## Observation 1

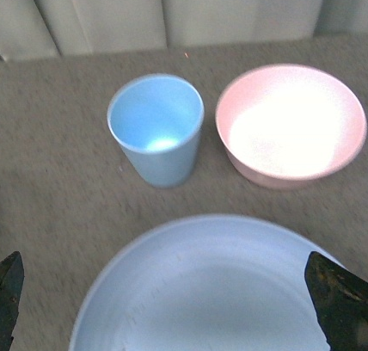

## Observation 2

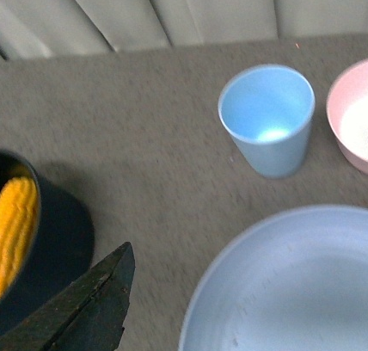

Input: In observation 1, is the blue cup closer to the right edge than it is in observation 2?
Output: no
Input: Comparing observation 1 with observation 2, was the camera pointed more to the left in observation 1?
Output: no
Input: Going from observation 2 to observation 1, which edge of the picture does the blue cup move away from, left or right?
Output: right
